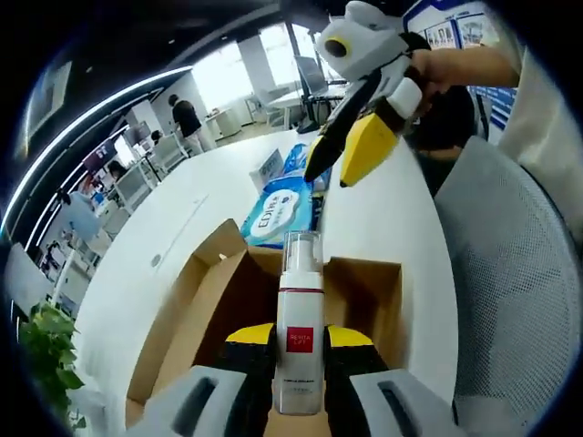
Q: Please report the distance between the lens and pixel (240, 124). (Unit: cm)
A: 388.8
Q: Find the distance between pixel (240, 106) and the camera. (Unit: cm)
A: 365.9
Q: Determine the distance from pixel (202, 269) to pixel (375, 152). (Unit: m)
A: 0.307
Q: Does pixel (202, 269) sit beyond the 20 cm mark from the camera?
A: Yes
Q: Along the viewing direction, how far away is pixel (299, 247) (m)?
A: 0.127
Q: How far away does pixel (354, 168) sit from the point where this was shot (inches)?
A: 3.7
